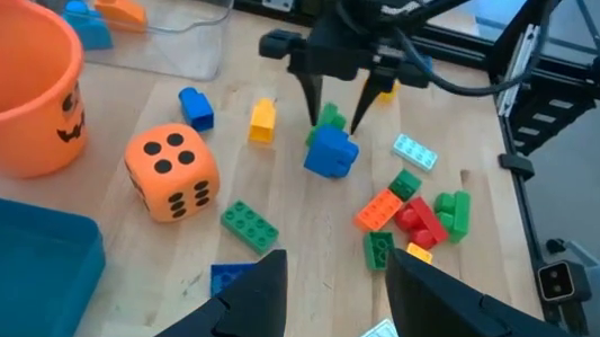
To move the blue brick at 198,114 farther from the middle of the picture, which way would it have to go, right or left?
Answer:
left
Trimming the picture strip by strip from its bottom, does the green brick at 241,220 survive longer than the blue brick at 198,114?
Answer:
no
